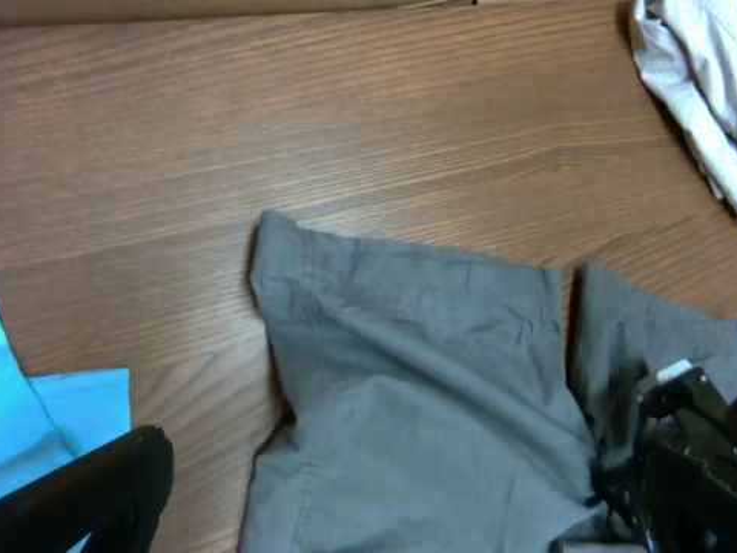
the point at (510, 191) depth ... 460 mm
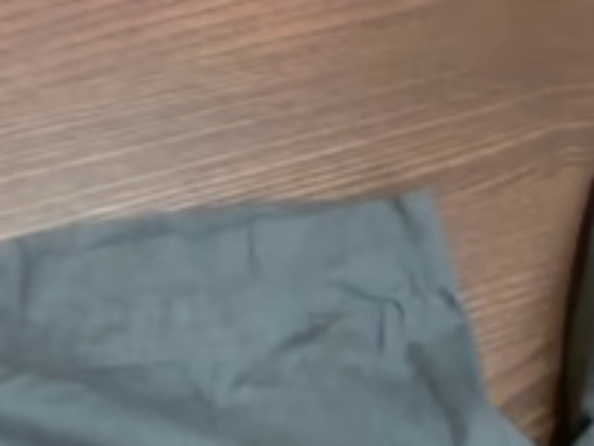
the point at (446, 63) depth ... 507 mm
